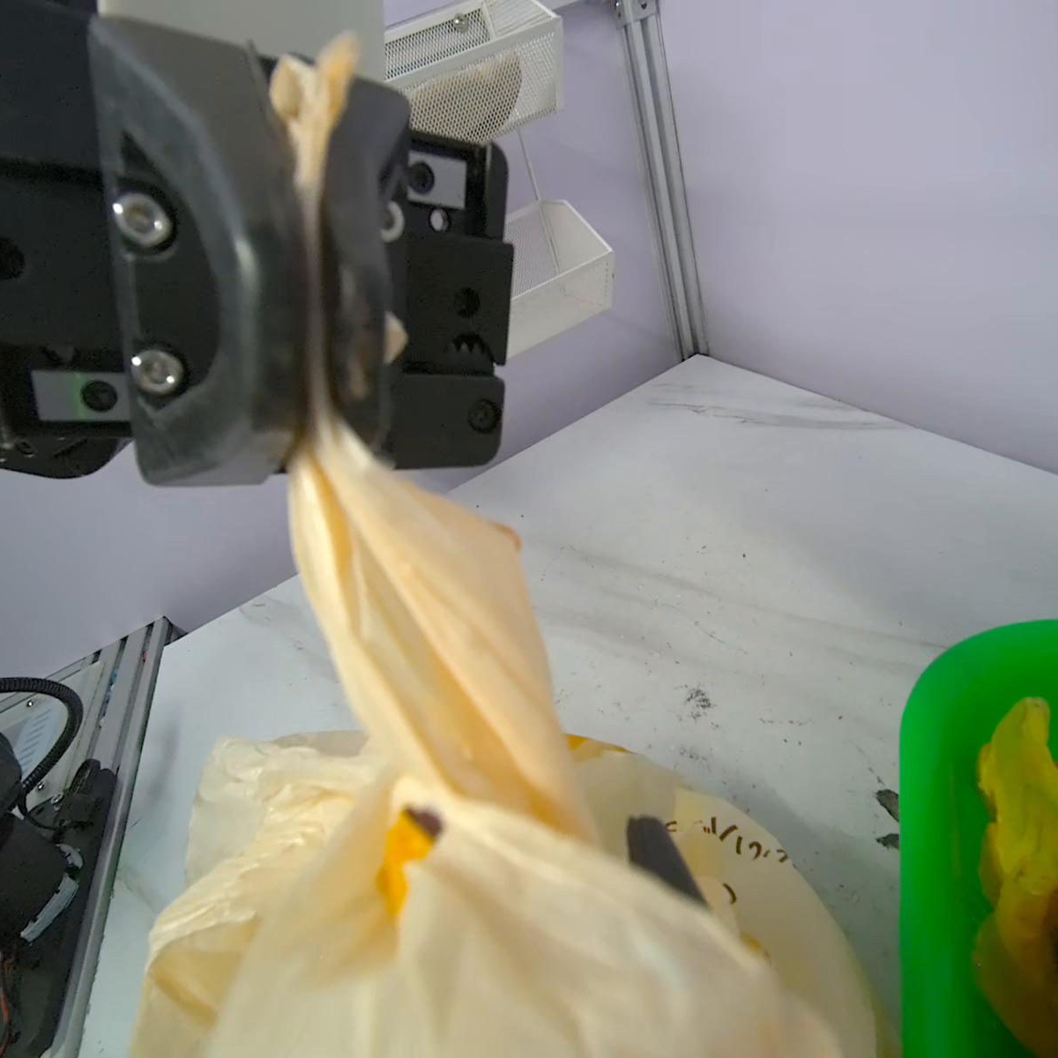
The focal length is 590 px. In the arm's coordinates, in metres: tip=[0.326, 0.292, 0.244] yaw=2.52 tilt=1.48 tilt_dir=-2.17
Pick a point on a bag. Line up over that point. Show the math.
Bag: pixel (415, 905)
Spot straight below the gripper: below the image
Offset right in the image: about -0.007 m
Offset up in the image: about -0.020 m, ignoring height (the point only appears above the landing spot because of the viewpoint)
Image right, in the arm's axes = (cos(yaw), sin(yaw)) = (cos(2.52), sin(2.52)) = (-0.813, 0.582)
Image up, in the arm's axes = (-sin(yaw), cos(yaw)) = (-0.582, -0.813)
Move = offset right * image right + offset up * image up = -0.007 * (-0.813, 0.582) + (-0.020) * (-0.582, -0.813) = (0.017, 0.012) m
Target = tip + move = (0.326, 0.292) + (0.017, 0.012) = (0.343, 0.304) m
Length of the move = sqrt(0.017^2 + 0.012^2) = 0.021 m
Lined up to begin with (within 0.02 m)? 0.021 >= 0.02, so no
